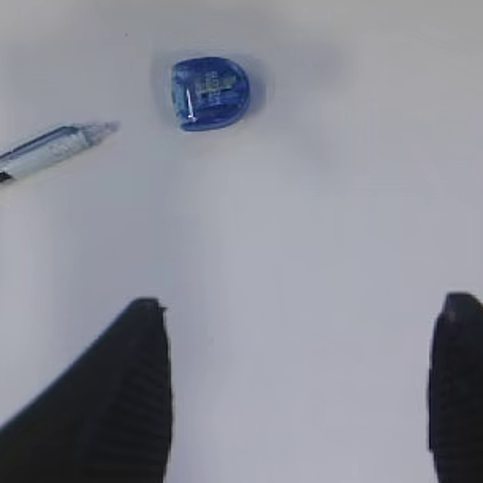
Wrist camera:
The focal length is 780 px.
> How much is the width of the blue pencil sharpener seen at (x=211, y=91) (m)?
0.040 meters.
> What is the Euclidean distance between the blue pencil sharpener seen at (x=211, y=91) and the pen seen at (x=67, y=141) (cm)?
7.8 centimeters.
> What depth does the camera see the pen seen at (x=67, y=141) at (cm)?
40.0 centimeters.
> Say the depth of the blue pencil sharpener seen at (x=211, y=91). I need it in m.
0.400 meters.
